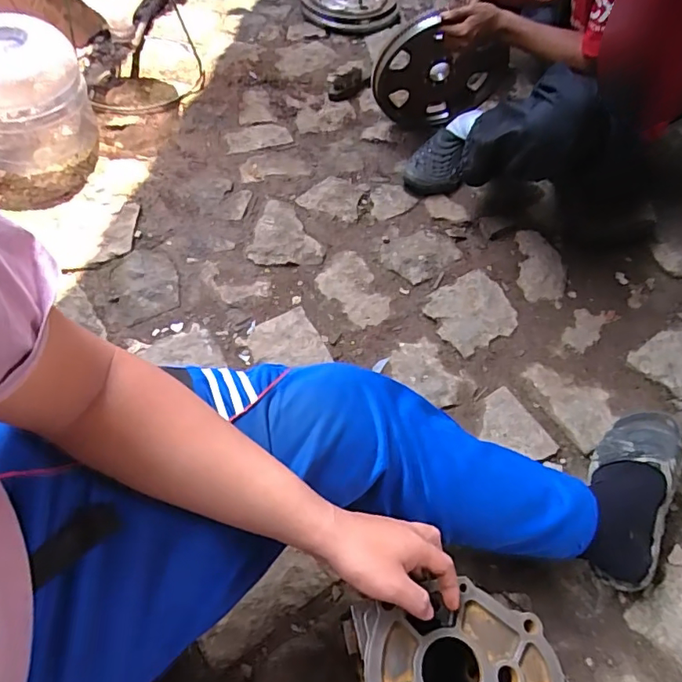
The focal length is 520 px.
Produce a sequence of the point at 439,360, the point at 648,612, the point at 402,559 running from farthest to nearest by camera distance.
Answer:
the point at 439,360 → the point at 648,612 → the point at 402,559

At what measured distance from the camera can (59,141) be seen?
45.93 inches

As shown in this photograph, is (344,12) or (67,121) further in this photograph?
(344,12)

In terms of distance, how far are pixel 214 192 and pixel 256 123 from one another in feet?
0.860

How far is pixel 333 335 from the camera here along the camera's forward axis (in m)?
1.016

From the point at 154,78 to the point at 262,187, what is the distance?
488 mm

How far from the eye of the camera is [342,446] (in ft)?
1.773

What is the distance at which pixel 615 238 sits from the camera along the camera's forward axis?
1141 millimetres

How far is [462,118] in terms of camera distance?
118.6 centimetres

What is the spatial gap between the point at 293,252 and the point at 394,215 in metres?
0.263

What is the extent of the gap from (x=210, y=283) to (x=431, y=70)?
27.77 inches

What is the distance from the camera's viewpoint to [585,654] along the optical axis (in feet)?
2.480

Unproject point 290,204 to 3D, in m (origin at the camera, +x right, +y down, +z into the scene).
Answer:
(-0.116, -0.312, 1.188)

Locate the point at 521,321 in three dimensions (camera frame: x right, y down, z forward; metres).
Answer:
(0.363, -0.039, 1.052)

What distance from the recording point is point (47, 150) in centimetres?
116.5

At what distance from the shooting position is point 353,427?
1.803 ft

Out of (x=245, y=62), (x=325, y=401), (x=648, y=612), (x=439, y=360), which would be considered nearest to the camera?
(x=325, y=401)

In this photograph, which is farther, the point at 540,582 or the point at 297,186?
the point at 297,186

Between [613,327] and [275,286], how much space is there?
0.686 meters

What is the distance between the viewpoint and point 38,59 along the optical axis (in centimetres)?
106.2

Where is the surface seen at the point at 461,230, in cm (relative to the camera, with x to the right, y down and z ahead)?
(27.1, -25.1, 117.5)

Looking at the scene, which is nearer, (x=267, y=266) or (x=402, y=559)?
(x=402, y=559)

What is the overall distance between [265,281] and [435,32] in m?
0.628
